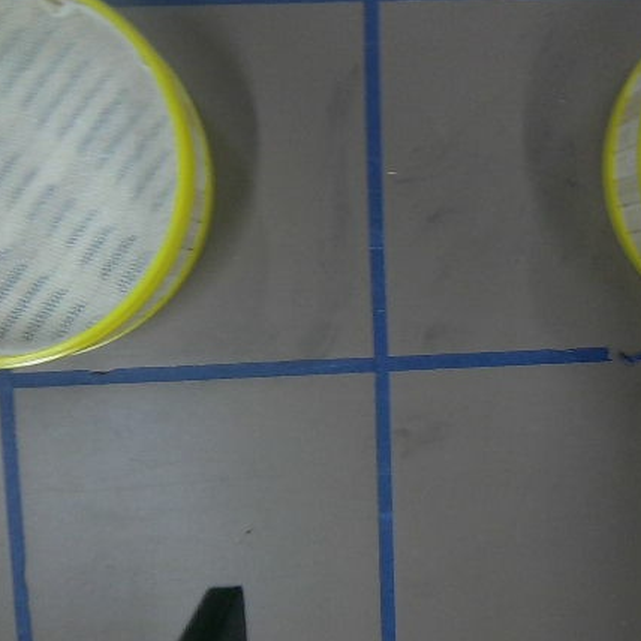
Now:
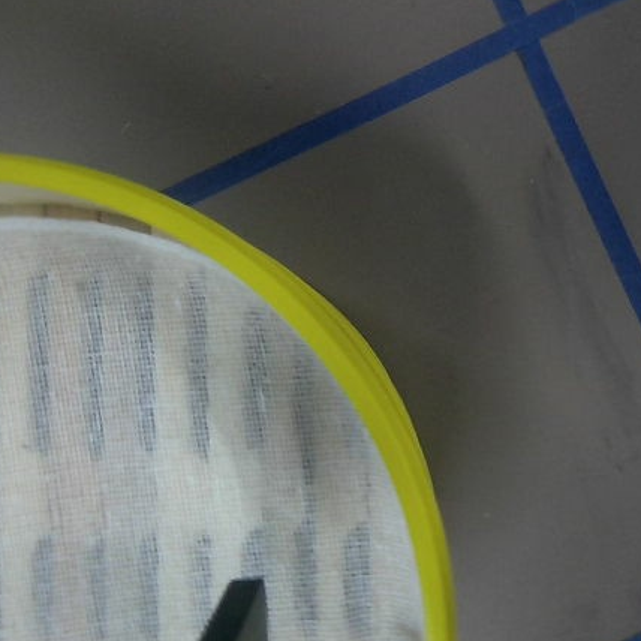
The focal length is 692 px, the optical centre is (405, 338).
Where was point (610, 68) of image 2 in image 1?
[411, 36]
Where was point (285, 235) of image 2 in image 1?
[188, 48]
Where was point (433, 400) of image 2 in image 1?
[234, 179]
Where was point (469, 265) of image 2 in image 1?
[285, 112]
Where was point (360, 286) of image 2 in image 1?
[218, 96]
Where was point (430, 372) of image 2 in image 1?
[238, 162]
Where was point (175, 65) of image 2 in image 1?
out of view
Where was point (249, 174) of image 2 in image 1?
[181, 4]
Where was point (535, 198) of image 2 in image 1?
[338, 91]
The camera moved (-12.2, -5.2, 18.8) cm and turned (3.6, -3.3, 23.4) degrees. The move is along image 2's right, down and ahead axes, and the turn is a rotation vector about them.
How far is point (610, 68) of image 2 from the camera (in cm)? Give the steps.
Match in image 1: (411, 36)
Lens distortion: small
Without the rotation = (411, 36) rotated by (-3.6, 3.3, -23.4) degrees = (340, 100)
Parallax in x = 340 - 610 = -270 px
Pixels from centre = 340 - 405 = -65 px
Depth = (focal length * move right - pixels from centre * move ahead) / parallax = (692 * (-12.2) - (-65) * 18.8) / (-270) = (-8442.4 - (-1222)) / (-270) = -7220.4 / (-270) = 26.7 cm
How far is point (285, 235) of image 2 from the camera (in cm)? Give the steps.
Match in image 1: (188, 48)
Lens distortion: small
Without the rotation = (188, 48) rotated by (-3.6, 3.3, -23.4) degrees = (149, 199)
Parallax in x = 149 - 285 = -136 px
Pixels from centre = 149 - 405 = -256 px
Depth = (focal length * move right - pixels from centre * move ahead) / parallax = (692 * (-12.2) - (-256) * 18.8) / (-136) = (-8442.4 - (-4812.8)) / (-136) = -3629.6 / (-136) = 26.7 cm
